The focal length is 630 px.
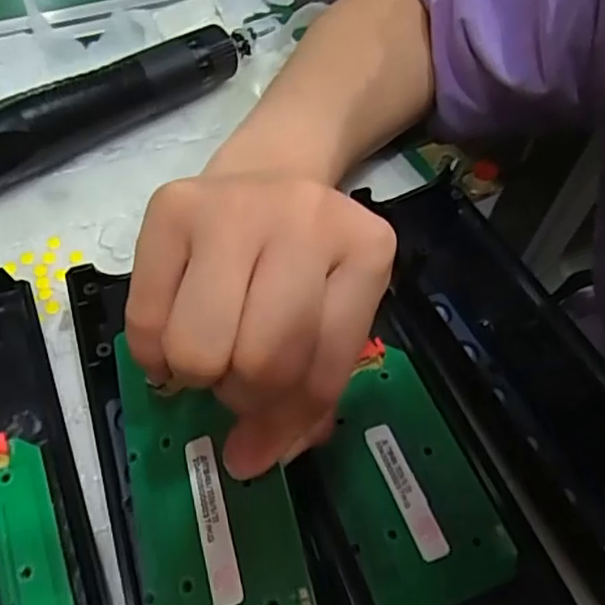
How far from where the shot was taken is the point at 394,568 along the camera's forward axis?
0.723ft

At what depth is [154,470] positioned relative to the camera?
209 mm

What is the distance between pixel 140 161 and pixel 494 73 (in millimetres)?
187

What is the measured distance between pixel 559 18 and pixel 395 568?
0.233 meters

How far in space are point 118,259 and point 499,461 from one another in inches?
7.34

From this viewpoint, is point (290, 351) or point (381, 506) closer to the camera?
point (290, 351)

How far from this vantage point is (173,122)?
13.80 inches

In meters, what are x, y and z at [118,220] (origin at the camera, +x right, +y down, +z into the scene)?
(-0.091, -0.041, 0.306)

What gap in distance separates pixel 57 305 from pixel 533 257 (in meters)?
1.002

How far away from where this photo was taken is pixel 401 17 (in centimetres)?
32.3

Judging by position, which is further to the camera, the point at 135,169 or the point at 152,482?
the point at 135,169

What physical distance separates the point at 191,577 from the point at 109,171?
0.712 ft

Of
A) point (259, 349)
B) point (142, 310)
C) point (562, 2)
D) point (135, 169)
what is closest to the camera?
point (259, 349)

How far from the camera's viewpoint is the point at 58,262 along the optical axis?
28.8 centimetres

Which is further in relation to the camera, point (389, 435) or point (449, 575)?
point (389, 435)

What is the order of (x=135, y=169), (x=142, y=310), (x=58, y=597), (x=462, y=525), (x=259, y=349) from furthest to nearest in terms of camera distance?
(x=135, y=169)
(x=462, y=525)
(x=58, y=597)
(x=142, y=310)
(x=259, y=349)

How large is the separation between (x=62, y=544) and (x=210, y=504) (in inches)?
2.37

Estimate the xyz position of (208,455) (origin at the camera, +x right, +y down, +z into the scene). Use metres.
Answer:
(-0.030, 0.048, 0.201)

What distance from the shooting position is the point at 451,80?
1.081ft

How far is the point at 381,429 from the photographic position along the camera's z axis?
0.246 metres

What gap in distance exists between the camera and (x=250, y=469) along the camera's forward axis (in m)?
0.188

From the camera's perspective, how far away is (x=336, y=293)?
0.576 feet

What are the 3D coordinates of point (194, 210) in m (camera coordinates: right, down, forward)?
(-0.030, -0.026, 0.174)
